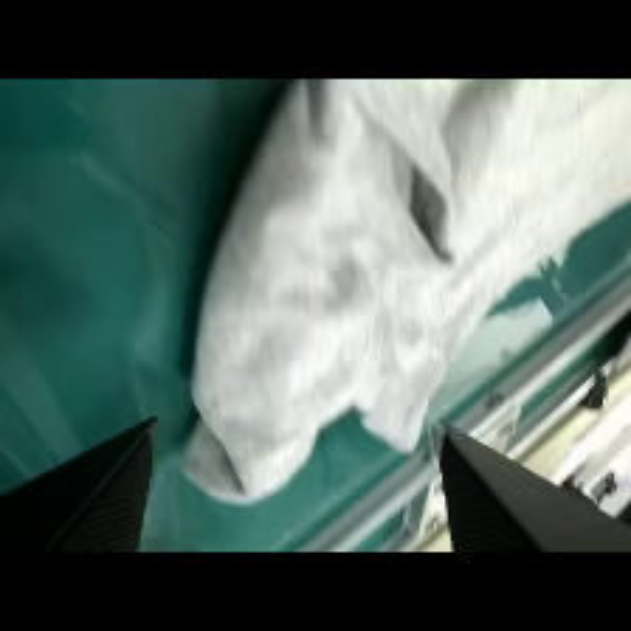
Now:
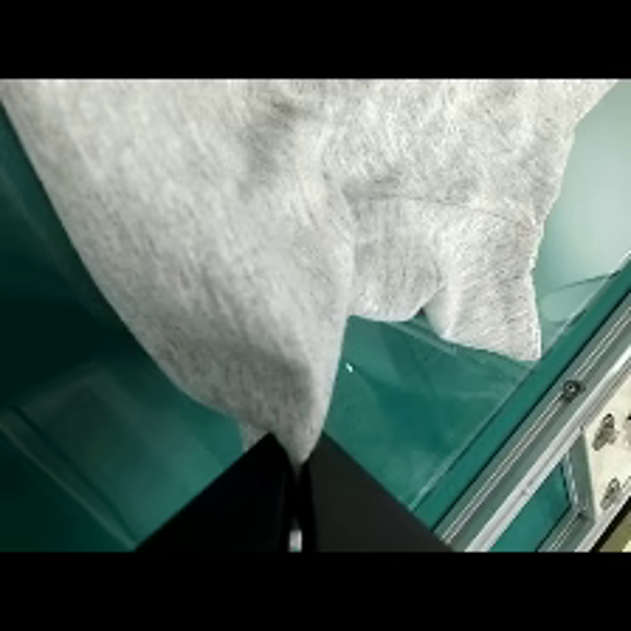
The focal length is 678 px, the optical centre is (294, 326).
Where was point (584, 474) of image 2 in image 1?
[419, 509]
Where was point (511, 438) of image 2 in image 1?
[383, 480]
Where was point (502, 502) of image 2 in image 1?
[366, 524]
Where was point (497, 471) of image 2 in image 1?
[367, 502]
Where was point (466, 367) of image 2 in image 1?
[374, 436]
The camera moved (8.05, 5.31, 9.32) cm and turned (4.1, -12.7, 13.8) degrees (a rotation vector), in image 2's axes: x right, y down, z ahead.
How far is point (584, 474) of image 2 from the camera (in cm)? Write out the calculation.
Same point in image 1: (419, 509)
Lens distortion: small
Without the rotation = (419, 509) rotated by (-4.1, 12.7, -13.8) degrees = (639, 520)
Shift in x = 639 - 584 = 55 px
Pixels from centre = 639 - 294 = 345 px
Depth = (focal length * move right - pixels from centre * move ahead) / shift = (678 * 8.05 - 345 * 9.32) / 55 = (5457.9 - 3215.4) / 55 = 2242.5 / 55 = 40.8 cm
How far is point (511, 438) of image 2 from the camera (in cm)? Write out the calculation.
Same point in image 1: (383, 480)
Lens distortion: small
Without the rotation = (383, 480) rotated by (-4.1, 12.7, -13.8) degrees = (589, 496)
Shift in x = 589 - 511 = 78 px
Pixels from centre = 589 - 294 = 295 px
Depth = (focal length * move right - pixels from centre * move ahead) / shift = (678 * 8.05 - 295 * 9.32) / 78 = (5457.9 - 2749.4) / 78 = 2708.5 / 78 = 34.7 cm
